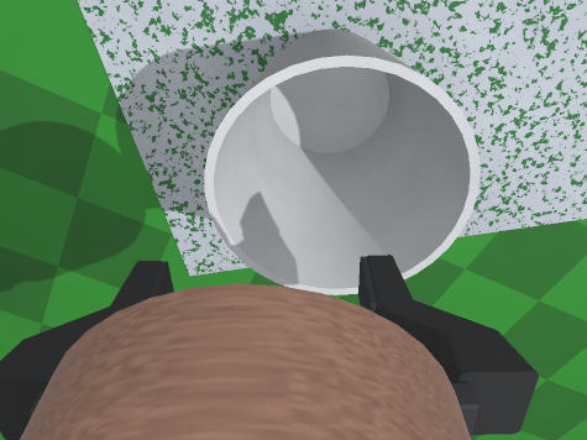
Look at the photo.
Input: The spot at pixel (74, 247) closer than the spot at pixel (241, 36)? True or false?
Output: False.
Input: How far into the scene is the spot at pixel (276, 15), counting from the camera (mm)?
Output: 211 millimetres.
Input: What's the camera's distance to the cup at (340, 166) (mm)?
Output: 233 millimetres.
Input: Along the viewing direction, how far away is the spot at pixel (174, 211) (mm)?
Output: 268 millimetres.
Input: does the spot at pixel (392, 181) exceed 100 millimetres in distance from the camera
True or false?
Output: True.
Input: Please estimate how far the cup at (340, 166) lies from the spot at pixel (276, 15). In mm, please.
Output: 72 millimetres.
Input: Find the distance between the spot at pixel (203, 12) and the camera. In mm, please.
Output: 211 millimetres.
